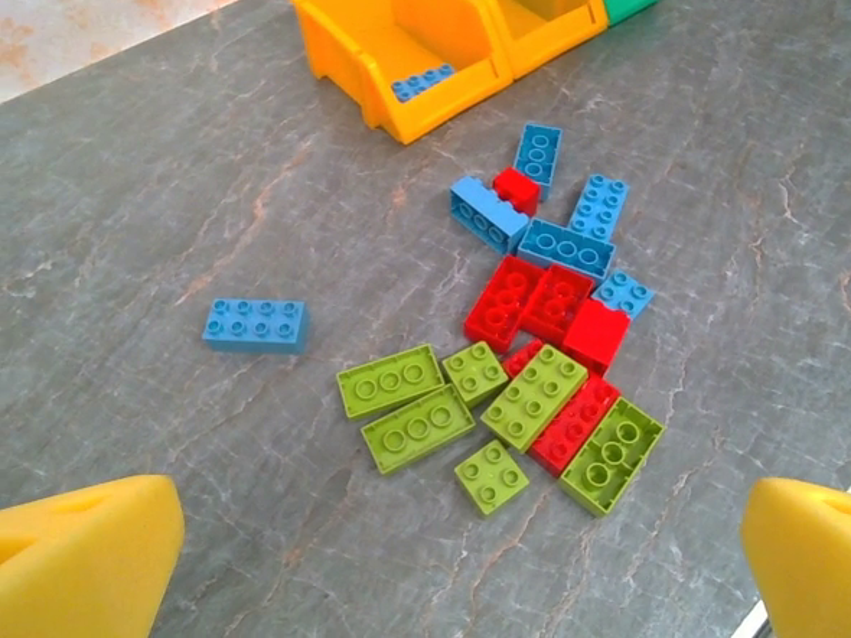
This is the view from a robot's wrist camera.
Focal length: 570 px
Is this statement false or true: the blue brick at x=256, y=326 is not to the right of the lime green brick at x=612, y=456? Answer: true
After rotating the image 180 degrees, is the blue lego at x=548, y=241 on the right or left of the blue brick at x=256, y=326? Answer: left
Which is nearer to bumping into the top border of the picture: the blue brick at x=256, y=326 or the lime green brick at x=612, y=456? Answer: the blue brick
